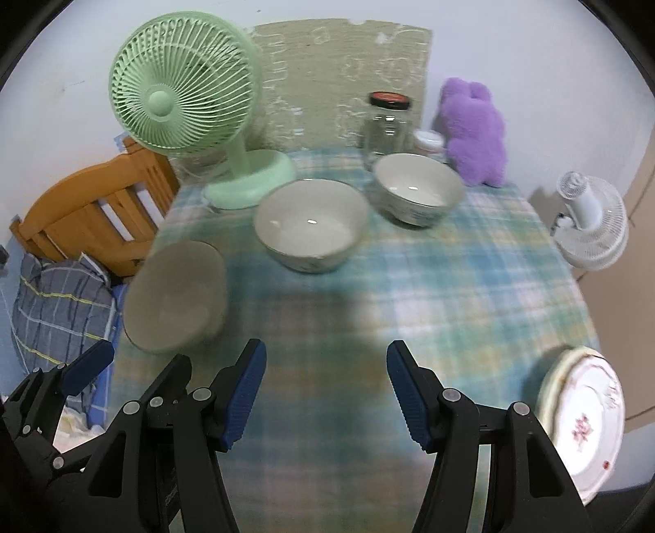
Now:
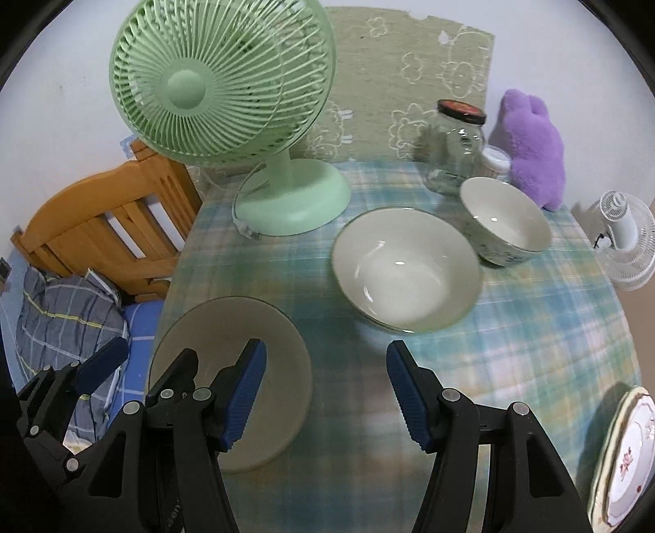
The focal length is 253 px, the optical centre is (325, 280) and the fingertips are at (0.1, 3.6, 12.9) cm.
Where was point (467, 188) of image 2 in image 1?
[385, 162]
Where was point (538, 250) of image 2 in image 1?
[443, 206]
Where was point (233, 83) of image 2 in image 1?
[191, 97]
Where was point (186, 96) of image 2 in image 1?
[160, 108]
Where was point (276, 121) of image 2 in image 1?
[221, 121]
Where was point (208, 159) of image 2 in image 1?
[178, 151]
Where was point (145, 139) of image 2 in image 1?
[134, 136]
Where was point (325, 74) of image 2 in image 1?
[252, 86]
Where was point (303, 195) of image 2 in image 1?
[256, 177]
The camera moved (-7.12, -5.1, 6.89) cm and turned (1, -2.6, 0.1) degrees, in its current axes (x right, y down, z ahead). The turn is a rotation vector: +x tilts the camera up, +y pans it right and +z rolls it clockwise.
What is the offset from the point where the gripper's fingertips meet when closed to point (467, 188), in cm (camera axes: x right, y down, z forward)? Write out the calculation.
Same point in image 1: (385, 162)
Lens distortion: too large to triangulate
Depth ≈ 25.0 cm
Right of the camera ≈ 16.7 cm
Down from the camera ≈ -10.8 cm
From the fingertips = (right, down, depth) - fingertips = (16.7, -10.8, 25.0) - (0.1, 3.6, 12.9) = (16.6, -14.4, 12.1) cm
Would the fingertips close on that exact spot? no
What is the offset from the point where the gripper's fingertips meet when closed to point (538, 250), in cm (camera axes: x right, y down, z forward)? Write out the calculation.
Same point in image 1: (443, 206)
Lens distortion: too large to triangulate
Depth ≈ 18.7 cm
Right of the camera ≈ 21.6 cm
Down from the camera ≈ -3.1 cm
From the fingertips = (right, down, depth) - fingertips = (21.6, -3.1, 18.7) - (0.1, 3.6, 12.9) = (21.5, -6.7, 5.8) cm
Would the fingertips close on that exact spot? no
